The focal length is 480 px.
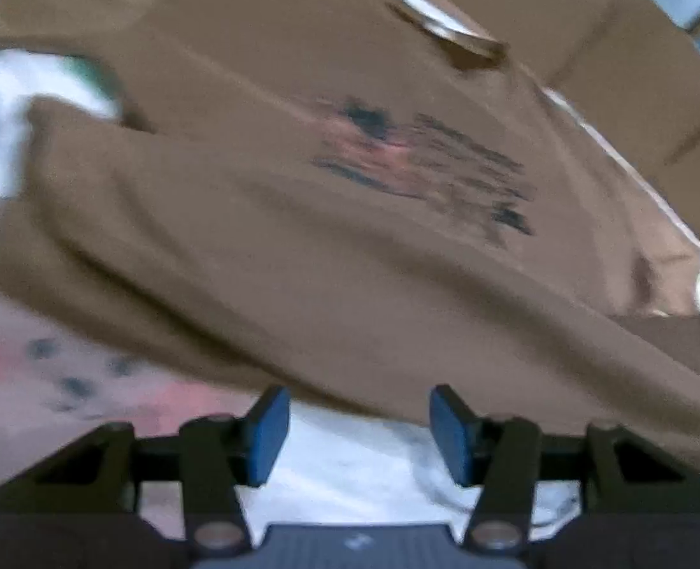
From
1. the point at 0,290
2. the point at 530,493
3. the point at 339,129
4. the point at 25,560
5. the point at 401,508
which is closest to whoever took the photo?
the point at 25,560

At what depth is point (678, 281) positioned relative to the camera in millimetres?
502

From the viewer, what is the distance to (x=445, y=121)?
0.413 metres

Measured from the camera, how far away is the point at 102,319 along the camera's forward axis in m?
0.200

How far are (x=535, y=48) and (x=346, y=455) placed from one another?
24.11 inches

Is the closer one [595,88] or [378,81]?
[378,81]

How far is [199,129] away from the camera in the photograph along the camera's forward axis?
278 millimetres

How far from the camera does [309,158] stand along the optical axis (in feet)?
1.041

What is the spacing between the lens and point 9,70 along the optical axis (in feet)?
0.749

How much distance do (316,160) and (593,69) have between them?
0.475m

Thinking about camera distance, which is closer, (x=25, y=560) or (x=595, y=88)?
(x=25, y=560)

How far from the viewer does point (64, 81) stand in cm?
24.4

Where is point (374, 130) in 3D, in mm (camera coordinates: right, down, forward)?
(19, -123, 363)

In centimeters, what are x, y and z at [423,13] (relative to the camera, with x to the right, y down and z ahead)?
(8.2, -30.8, 46.8)

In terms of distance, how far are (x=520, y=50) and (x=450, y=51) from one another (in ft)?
0.688

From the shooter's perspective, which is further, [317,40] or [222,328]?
[317,40]

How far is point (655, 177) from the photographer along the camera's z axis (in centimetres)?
56.8

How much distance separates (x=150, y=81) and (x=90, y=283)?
14.7cm

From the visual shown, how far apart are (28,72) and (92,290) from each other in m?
0.170

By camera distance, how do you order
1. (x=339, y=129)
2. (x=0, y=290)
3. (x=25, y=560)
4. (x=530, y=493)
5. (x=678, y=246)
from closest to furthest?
(x=25, y=560) < (x=530, y=493) < (x=0, y=290) < (x=339, y=129) < (x=678, y=246)

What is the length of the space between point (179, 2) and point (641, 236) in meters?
0.564

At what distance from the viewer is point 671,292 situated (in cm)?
48.1

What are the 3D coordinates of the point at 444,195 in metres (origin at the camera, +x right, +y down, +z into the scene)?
(0.075, -0.070, 0.365)
